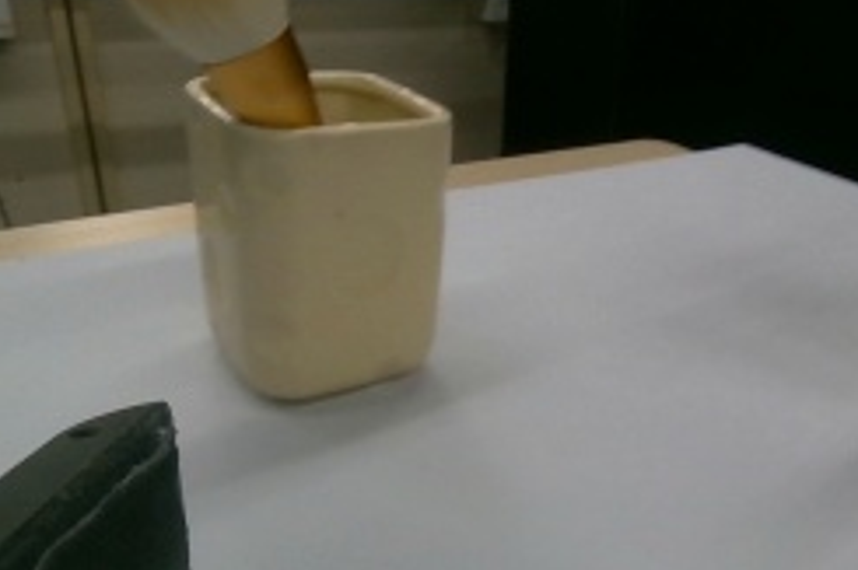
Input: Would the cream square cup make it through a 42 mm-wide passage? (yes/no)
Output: no
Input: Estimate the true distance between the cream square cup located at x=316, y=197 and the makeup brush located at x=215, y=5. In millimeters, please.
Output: Straight-line distance, the cream square cup located at x=316, y=197 to the makeup brush located at x=215, y=5: 66 mm.
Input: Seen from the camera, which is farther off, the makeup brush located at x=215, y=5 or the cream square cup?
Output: For the makeup brush located at x=215, y=5 versus the cream square cup, the deeper object is the cream square cup.
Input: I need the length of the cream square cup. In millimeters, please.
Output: From one end to the other, the cream square cup is roughly 132 mm.
